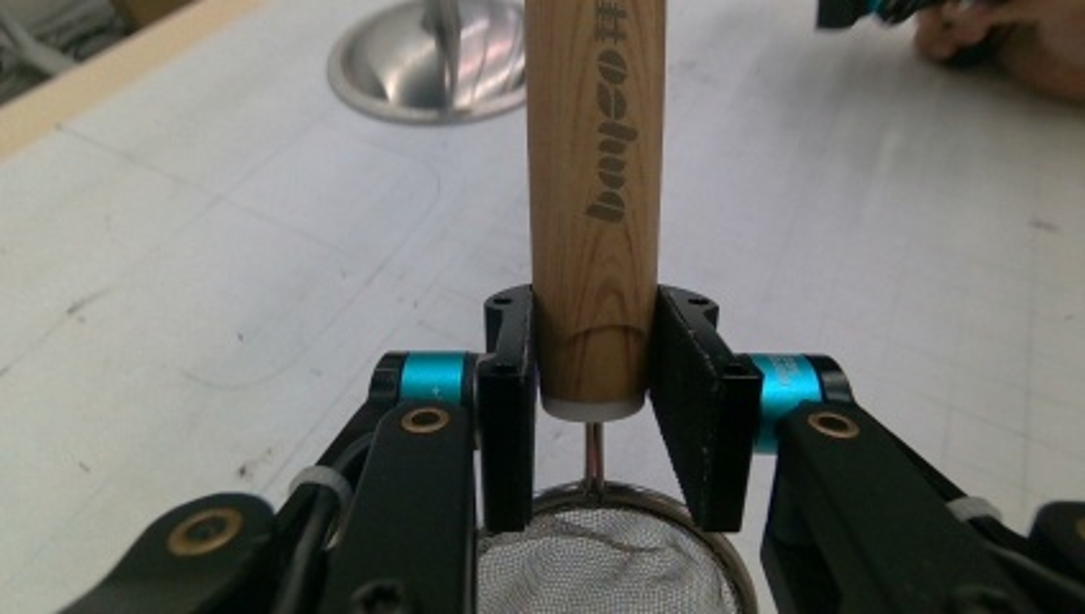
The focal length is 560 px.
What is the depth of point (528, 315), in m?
0.08
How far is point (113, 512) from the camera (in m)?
0.19
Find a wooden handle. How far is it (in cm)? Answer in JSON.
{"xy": [597, 62], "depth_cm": 8.0}
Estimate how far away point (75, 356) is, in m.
0.22
